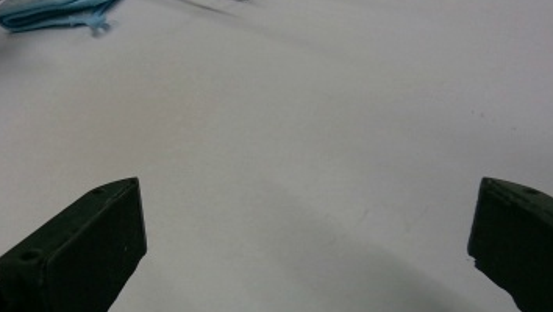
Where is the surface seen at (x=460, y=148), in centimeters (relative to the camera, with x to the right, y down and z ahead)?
(8.7, -0.3, 16.1)

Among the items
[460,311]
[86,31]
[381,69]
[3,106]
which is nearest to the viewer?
[460,311]

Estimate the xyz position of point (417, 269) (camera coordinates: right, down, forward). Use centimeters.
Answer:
(5.5, 4.4, 13.0)

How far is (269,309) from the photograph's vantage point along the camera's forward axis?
0.436 feet

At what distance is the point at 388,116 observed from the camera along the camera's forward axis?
0.605 feet

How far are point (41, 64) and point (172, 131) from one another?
0.211 m

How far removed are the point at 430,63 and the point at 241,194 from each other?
136 mm

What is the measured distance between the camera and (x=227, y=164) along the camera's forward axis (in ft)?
0.618

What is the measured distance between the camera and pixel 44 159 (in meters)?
0.230

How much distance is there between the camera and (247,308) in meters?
0.135

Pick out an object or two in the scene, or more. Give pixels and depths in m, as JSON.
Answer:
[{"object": "towel", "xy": [61, 2], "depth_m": 0.367}]

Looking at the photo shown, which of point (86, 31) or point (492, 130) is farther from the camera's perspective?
point (86, 31)

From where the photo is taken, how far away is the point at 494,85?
0.182 meters

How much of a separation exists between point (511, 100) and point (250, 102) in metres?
0.143

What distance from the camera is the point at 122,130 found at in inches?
9.09

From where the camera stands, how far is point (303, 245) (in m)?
0.147

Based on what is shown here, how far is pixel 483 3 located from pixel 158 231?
250mm

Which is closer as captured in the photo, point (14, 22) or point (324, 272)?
point (324, 272)
